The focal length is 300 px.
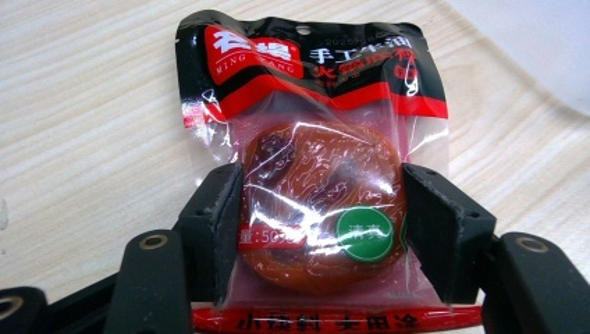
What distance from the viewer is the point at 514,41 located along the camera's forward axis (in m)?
0.150

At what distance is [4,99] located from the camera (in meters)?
0.146

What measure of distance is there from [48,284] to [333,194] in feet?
0.372

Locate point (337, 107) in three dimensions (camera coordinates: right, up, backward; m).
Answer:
(0.014, 0.020, -0.102)

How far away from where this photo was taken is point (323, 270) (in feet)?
0.268

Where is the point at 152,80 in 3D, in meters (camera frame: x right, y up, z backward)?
(-0.070, 0.043, -0.147)

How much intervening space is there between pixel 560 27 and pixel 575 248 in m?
0.113

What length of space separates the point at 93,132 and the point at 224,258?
0.341 ft

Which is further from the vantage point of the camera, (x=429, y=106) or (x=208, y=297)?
(x=429, y=106)

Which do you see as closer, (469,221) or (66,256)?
(469,221)

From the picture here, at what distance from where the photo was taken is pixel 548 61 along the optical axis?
0.145 metres

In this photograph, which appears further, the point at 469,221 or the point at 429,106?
the point at 429,106

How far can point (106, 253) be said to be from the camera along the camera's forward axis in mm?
116

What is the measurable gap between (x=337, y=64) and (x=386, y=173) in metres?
0.055

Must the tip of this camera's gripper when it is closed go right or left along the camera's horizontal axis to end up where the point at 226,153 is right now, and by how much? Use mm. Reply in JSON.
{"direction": "left", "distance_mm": 32}

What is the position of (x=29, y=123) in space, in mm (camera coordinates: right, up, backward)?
(-124, 21, -140)

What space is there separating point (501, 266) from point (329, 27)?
0.392ft

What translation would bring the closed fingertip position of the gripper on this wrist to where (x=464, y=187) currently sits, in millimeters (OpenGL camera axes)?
(59, -1, -9)

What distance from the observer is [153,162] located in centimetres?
13.0

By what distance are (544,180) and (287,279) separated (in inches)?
4.54

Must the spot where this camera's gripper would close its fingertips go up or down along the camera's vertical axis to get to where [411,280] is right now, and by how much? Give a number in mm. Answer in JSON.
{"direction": "down", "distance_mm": 26}

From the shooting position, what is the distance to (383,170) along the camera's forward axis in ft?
0.286

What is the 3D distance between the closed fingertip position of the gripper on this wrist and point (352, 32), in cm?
7.4

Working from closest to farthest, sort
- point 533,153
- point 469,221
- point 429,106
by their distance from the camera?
point 469,221
point 429,106
point 533,153

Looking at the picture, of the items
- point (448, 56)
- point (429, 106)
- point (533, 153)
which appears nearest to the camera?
point (429, 106)

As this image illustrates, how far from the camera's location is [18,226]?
12.2 cm

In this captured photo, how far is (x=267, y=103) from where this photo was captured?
97 millimetres
